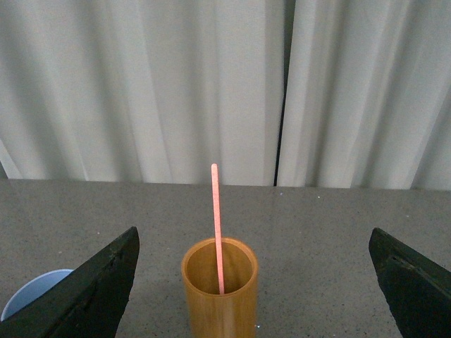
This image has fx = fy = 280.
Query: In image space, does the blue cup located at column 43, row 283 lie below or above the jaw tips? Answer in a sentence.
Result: In the picture, the blue cup located at column 43, row 283 is below the jaw tips.
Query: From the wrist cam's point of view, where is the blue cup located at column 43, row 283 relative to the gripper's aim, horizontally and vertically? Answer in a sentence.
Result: Getting the TCP in line with the blue cup located at column 43, row 283 takes 20 centimetres left and 18 centimetres down.
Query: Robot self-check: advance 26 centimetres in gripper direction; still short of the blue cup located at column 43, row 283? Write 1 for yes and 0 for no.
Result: 0
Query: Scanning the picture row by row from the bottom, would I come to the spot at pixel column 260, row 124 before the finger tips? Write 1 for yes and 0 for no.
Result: 0.
